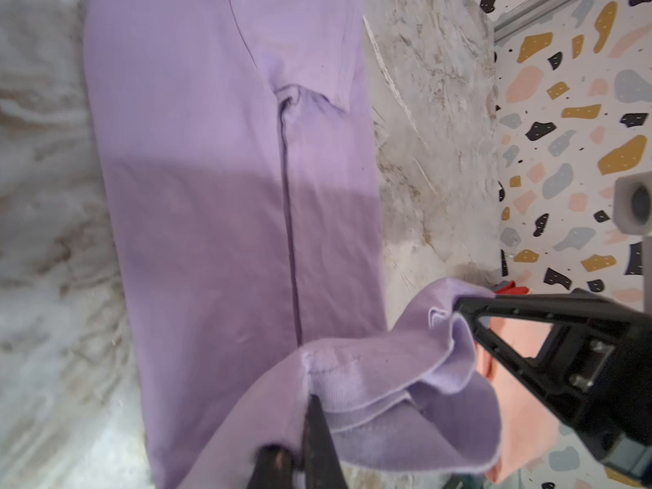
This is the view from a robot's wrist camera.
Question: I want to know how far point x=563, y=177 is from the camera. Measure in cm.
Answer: 55.4

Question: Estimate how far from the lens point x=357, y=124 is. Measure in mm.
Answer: 288

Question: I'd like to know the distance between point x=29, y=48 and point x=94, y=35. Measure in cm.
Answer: 3.0

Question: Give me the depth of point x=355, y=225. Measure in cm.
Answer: 28.1

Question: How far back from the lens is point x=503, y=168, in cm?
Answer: 61.8

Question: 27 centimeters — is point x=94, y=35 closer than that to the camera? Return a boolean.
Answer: true

